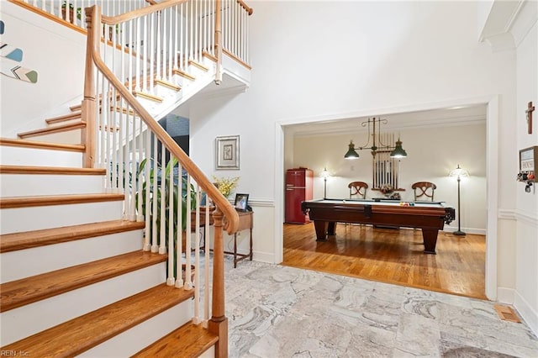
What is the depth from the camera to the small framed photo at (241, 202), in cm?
396.7
